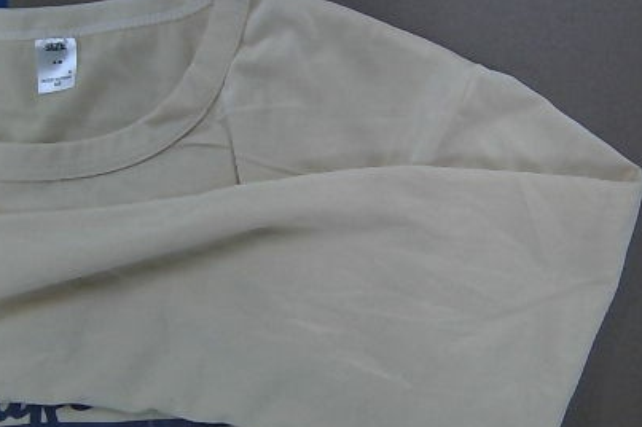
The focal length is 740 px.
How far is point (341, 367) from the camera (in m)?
0.333
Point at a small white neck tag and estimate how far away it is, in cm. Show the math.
Position in the image: (54, 53)
Edge pixels: (55, 37), (55, 91)
Span in the image = 91 - 37 = 54 px
Actual span ≈ 2.6 cm
Depth = focal length × actual span / span in the image = 740 × 2.6 / 54 = 35.6 cm
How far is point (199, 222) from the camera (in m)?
0.342
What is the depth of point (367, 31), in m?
0.346
